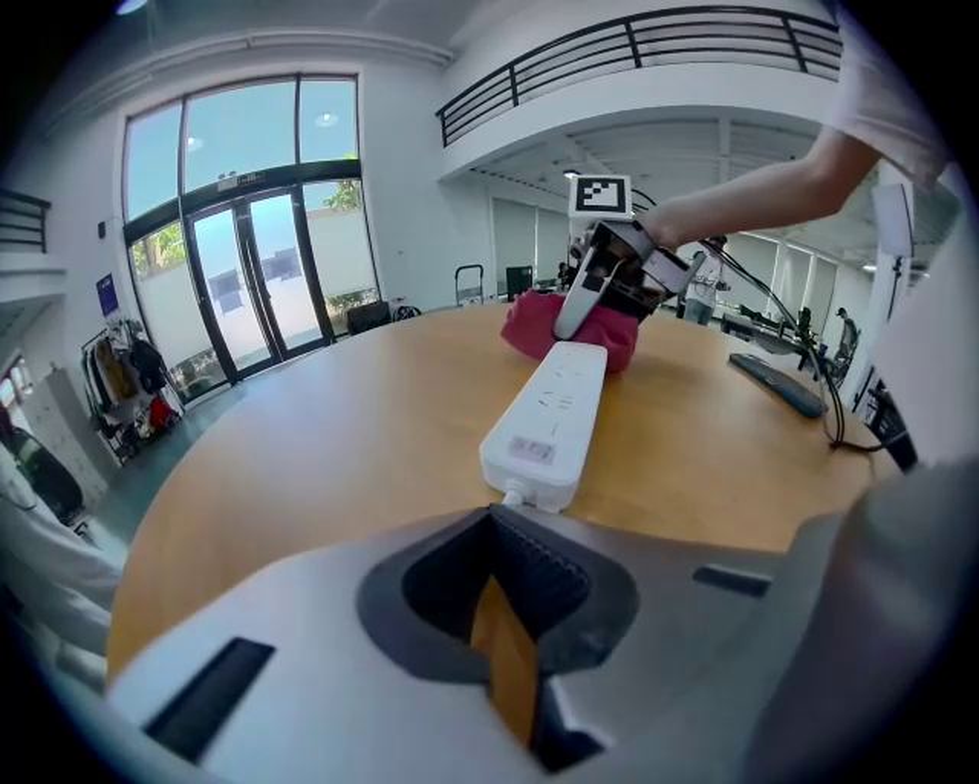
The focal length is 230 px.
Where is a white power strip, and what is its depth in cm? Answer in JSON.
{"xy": [531, 455], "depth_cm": 12.8}
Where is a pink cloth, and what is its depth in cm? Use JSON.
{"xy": [528, 331], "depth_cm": 25.9}
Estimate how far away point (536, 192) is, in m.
4.215
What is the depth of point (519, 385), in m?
0.247
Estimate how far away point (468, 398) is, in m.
0.229
